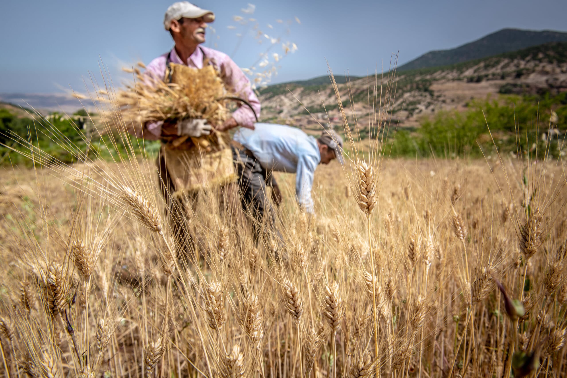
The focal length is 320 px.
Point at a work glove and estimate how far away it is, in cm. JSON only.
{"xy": [193, 127], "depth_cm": 163.3}
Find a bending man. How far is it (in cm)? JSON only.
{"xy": [279, 158], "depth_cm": 233.5}
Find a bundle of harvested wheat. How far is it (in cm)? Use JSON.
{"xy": [169, 99], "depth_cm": 168.5}
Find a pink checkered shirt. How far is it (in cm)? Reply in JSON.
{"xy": [226, 75], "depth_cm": 192.3}
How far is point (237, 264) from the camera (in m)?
0.977
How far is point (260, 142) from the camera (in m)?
2.246
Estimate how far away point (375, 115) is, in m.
0.949
